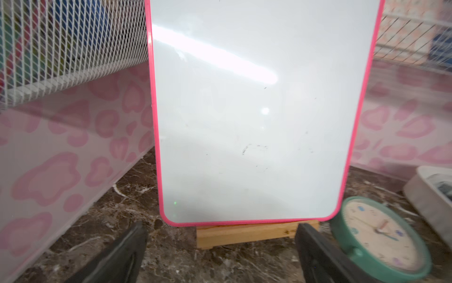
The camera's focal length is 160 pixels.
gripper axis vs the wooden stand at <212, 236>: inside 50 millimeters? Reply YES or NO. -> NO
If the gripper moves 200 millimeters in the direction it points, is it still short of the wooden stand at <212, 236>, or not? Reply YES or NO. -> NO
